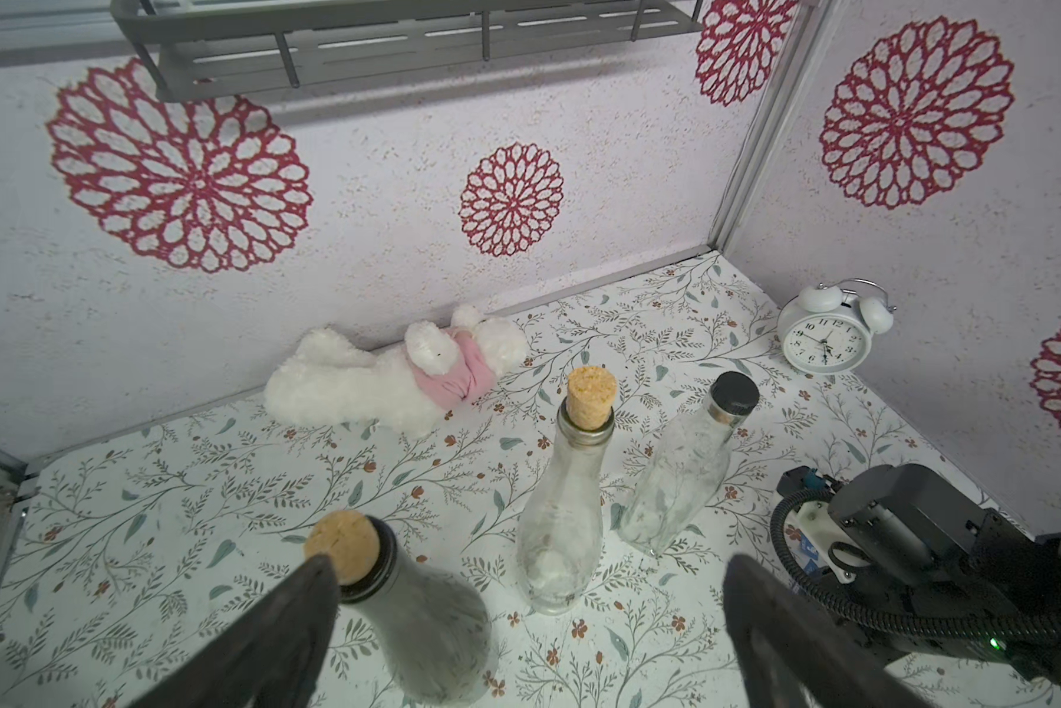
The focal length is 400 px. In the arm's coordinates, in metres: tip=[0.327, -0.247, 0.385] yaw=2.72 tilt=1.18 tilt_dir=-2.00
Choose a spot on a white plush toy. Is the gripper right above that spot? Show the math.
White plush toy: pixel (389, 381)
Going straight down, the gripper lands at: (524, 678)
Offset right in the image ≈ -0.163 m
Offset up in the image ≈ 0.254 m
Image right, in the arm's axes = (cos(yaw), sin(yaw)) = (cos(2.72), sin(2.72)) = (-0.912, 0.409)
Image up, in the arm's axes = (-sin(yaw), cos(yaw)) = (-0.409, -0.912)
Move = offset right × image right + offset up × image up = -0.163 × (-0.912, 0.409) + 0.254 × (-0.409, -0.912) = (0.045, -0.298) m
Goal = tip + move = (0.327, -0.247) + (0.045, -0.298) = (0.372, -0.545) m
Length of the move = √(0.045² + (-0.298)²) = 0.301 m
Lined up (within 0.02 m)? 0.301 ≥ 0.02, so no
